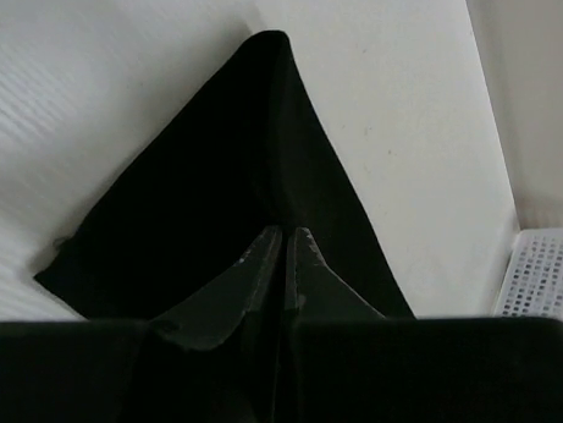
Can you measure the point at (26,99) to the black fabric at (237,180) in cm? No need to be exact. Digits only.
10
